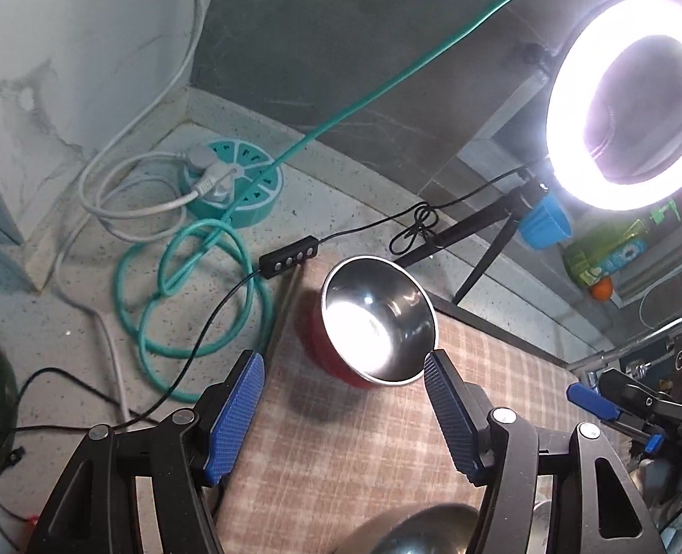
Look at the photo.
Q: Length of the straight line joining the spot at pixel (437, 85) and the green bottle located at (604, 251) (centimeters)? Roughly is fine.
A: 44 cm
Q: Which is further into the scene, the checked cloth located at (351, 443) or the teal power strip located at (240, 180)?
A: the teal power strip
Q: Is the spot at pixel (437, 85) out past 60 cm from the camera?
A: nope
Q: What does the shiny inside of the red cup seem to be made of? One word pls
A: Metal
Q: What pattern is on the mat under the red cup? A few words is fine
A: Brown and cream checks
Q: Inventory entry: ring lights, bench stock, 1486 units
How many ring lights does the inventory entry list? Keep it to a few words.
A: 1486 units
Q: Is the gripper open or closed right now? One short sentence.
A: The gripper is open.
